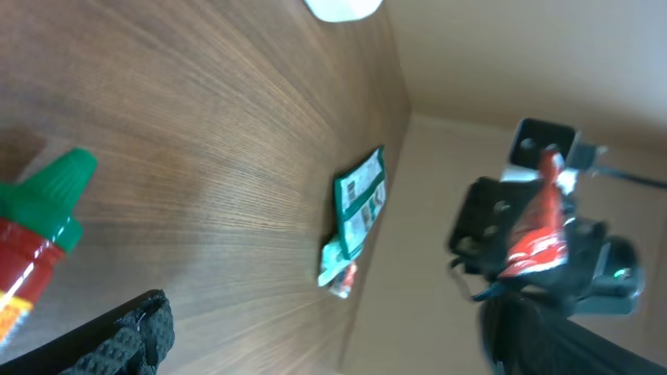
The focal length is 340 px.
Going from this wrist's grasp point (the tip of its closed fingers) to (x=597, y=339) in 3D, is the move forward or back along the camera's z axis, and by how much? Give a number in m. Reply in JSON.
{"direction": "back", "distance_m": 0.031}

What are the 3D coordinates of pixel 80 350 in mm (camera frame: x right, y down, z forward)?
(-48, 31, 63)

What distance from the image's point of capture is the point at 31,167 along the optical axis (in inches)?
6.11

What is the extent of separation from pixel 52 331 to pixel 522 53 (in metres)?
0.699

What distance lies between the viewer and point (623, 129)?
743mm

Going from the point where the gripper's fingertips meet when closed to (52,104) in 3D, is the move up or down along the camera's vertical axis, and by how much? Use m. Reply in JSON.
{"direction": "up", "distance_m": 0.073}

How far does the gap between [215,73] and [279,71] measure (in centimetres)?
8.7

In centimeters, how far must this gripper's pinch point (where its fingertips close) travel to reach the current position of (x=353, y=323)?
94.9

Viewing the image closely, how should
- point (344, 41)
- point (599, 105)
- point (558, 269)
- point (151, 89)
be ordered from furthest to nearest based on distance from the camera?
point (599, 105) → point (344, 41) → point (558, 269) → point (151, 89)

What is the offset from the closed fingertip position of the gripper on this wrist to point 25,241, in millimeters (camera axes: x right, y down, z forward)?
(-114, -14, 29)

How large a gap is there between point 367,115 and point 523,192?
0.400 metres

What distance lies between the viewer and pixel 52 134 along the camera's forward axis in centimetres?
16.0

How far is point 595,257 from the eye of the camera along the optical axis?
23.7 centimetres

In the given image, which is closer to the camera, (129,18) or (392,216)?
(129,18)

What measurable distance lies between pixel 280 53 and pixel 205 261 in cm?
20.0

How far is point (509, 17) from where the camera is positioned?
500 millimetres

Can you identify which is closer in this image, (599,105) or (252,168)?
(252,168)

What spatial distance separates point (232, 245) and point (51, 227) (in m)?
0.192

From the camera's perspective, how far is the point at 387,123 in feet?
2.456

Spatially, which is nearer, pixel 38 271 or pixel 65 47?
pixel 38 271

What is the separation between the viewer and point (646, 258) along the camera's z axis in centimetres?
78.7

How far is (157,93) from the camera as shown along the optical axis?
20.6 centimetres

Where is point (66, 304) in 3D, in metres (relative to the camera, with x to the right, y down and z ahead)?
(-0.149, 0.065, 0.186)

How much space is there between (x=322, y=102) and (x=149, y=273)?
0.277m

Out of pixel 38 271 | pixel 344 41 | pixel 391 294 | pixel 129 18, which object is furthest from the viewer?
pixel 391 294

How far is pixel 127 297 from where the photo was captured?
0.223 m

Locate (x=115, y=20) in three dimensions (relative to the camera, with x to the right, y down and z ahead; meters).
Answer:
(-0.113, -0.087, 0.173)
